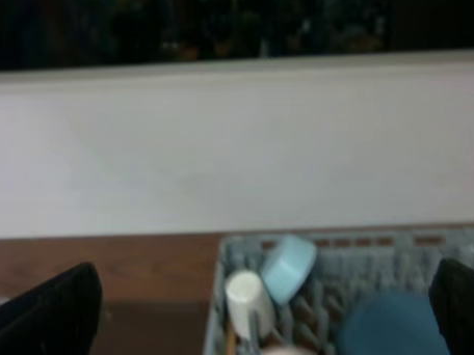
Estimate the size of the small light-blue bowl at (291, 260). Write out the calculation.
True size: about 10.6 cm
Edge pixels: (269, 293), (305, 240)
Apparent size = sqrt((305 - 269)^2 + (293 - 240)^2) = 64 px
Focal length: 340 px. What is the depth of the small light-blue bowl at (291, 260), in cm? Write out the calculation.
Depth = focal length * true size / apparent size = 340 * 10.6 / 64 = 56.3 cm
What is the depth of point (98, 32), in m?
0.647
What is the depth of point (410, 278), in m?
0.613
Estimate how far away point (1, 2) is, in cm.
62.6
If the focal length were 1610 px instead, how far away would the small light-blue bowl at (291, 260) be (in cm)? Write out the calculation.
Depth = focal length * true size / apparent size = 1610 * 10.6 / 64 = 266.7 cm
